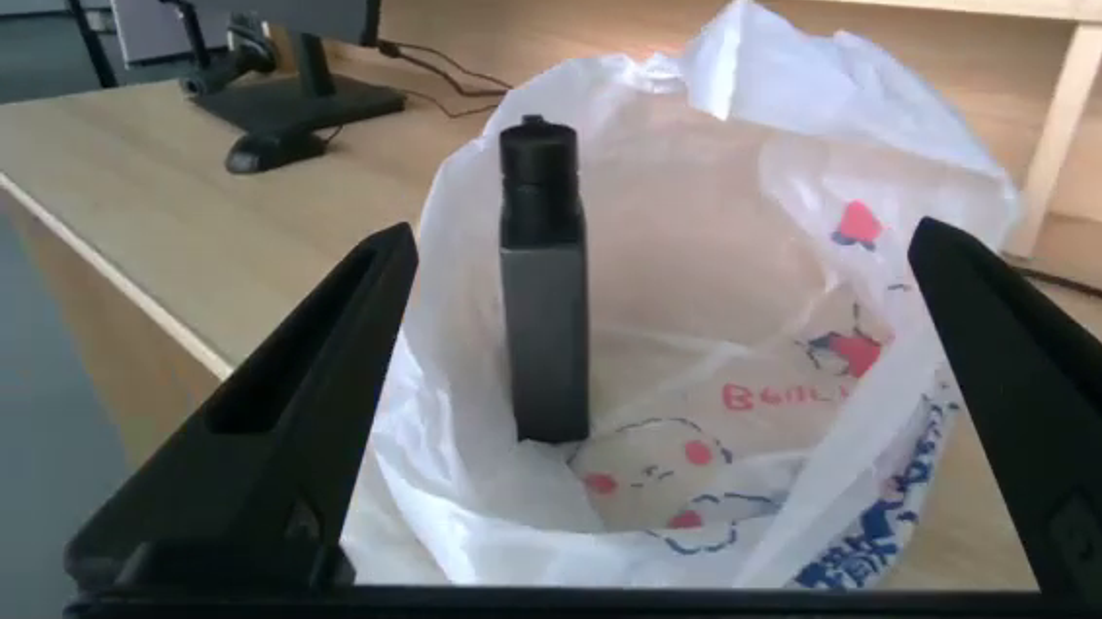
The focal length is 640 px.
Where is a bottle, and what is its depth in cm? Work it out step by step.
Position in the image: (546, 289)
Endpoints: (503, 280), (587, 278)
Size in the image = √((587 - 503)² + (280 - 278)²) = 84 px
Real size ≈ 3.1 cm
Distance from the camera = focal length × real size / size in the image = 640 × 3.1 / 84 = 23.6 cm
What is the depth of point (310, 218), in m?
0.49
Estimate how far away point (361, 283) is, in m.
0.10
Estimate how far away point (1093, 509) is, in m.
0.07
